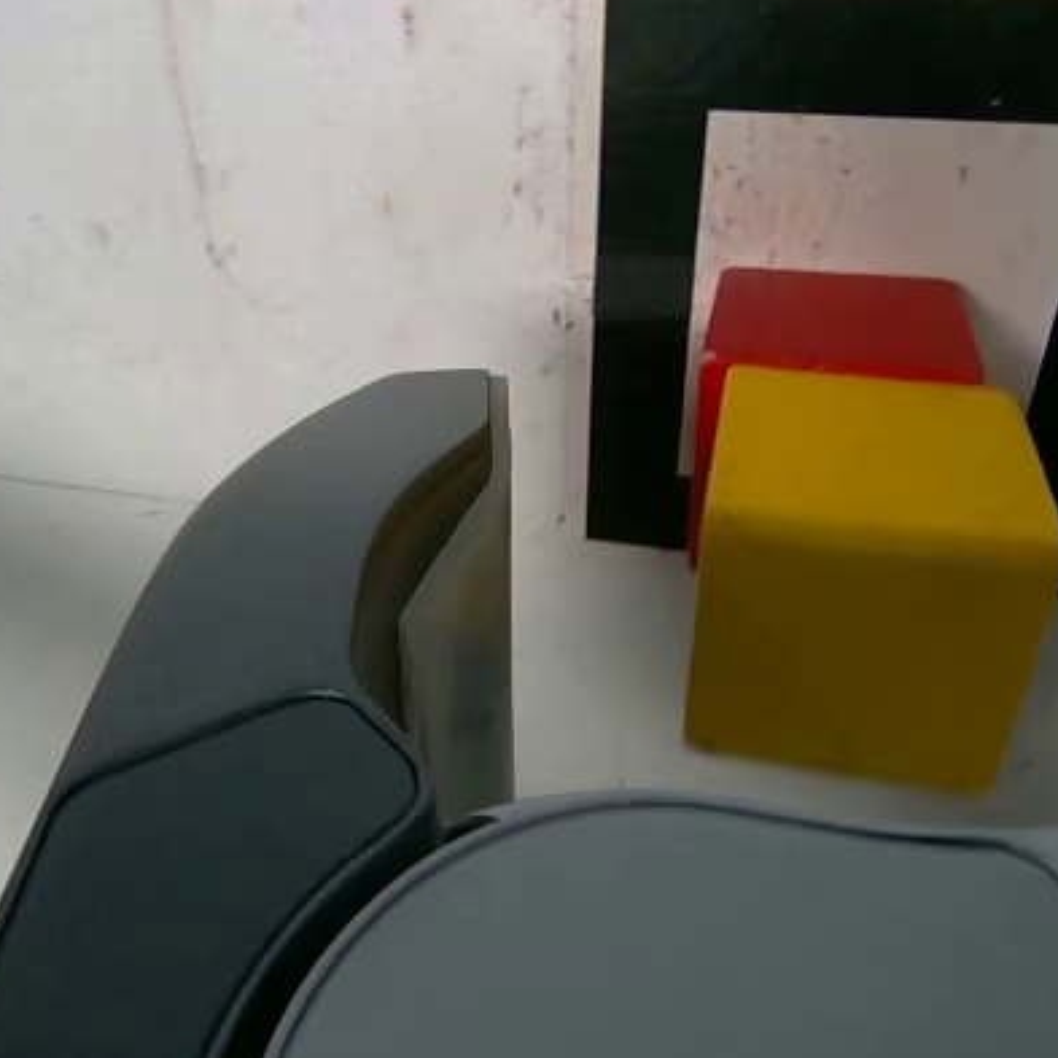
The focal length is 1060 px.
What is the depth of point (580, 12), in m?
0.171
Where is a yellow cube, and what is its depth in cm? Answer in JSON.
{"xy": [884, 539], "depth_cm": 11.9}
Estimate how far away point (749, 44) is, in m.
0.167
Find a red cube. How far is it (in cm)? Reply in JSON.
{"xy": [895, 327], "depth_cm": 16.1}
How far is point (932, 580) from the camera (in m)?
0.120
